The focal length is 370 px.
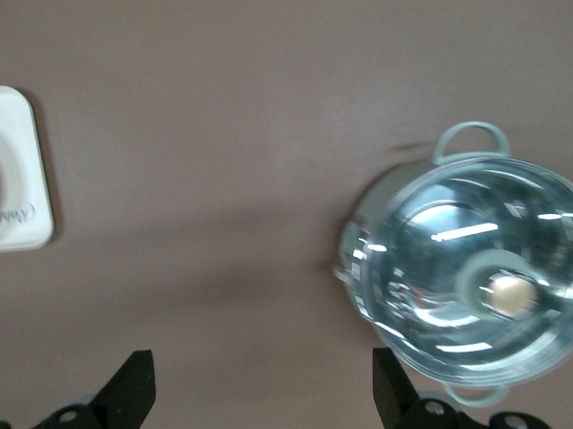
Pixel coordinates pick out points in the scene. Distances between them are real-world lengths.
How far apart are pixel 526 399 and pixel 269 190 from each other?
1.570 feet

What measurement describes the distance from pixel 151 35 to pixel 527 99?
1.623ft

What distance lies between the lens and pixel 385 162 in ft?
1.61

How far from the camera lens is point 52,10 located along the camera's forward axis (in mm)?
488

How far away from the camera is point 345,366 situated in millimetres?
531

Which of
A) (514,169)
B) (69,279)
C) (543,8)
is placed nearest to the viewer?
(514,169)

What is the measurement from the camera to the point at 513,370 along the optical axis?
396 millimetres

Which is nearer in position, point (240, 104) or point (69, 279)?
point (240, 104)

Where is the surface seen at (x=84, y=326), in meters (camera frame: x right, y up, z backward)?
(-0.298, -0.165, -0.542)

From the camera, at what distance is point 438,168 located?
0.38 metres

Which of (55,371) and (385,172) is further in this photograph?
(55,371)

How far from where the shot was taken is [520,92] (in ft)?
1.55

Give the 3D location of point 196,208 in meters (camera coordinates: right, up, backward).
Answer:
(-0.124, 0.008, -0.512)

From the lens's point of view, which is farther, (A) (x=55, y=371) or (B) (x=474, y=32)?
(A) (x=55, y=371)

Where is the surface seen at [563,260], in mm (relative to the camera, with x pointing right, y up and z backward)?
(306, -51, -401)

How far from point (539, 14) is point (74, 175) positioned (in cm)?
64.4

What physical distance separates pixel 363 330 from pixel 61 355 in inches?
17.77

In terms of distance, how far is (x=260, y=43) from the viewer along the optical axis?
48.0 cm

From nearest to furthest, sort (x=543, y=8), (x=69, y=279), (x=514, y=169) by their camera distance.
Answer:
(x=514, y=169)
(x=543, y=8)
(x=69, y=279)

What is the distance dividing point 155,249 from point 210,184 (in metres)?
0.12

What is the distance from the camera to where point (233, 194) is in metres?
0.51

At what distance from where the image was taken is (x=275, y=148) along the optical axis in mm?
496

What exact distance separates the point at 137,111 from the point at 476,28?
0.45 metres
